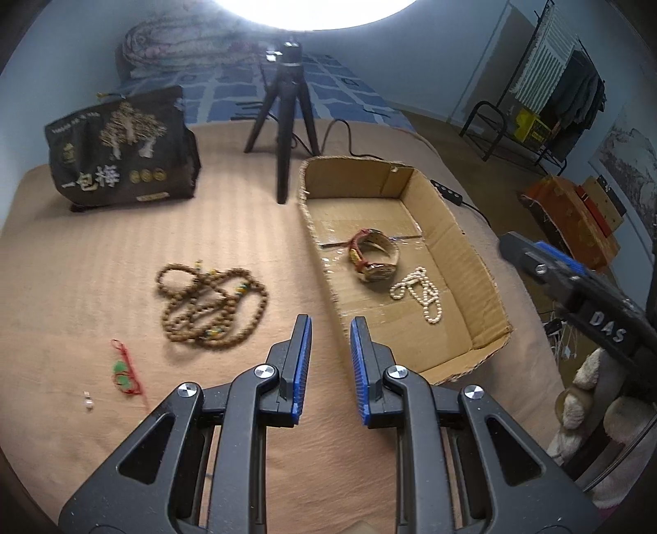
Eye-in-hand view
Q1. I'd like to know how much farther the spot at pixel (x=334, y=96) is than the spot at pixel (x=258, y=250) from where the camera is. [cm]
A1. 36.1

Q2. Ranking the spot at pixel (x=135, y=401) and the spot at pixel (x=215, y=134) by distance from the camera, which comes out farther?
A2. spot at pixel (x=215, y=134)

Q3. What is the true 3D distance from the spot at pixel (x=372, y=423) to the spot at pixel (x=215, y=134) (cm)?
A3. 47.4

Q4. Compute the depth difference, the spot at pixel (x=299, y=62) minus the spot at pixel (x=372, y=423). [cm]
A4. 16.6

Q5. How far away from the viewer does the spot at pixel (x=416, y=68) sit (cm)?
A5. 131.5

Q6. Based on this photo, what's the distance between the spot at pixel (x=334, y=96) and the spot at pixel (x=258, y=250) (cm)?
A6. 59.5

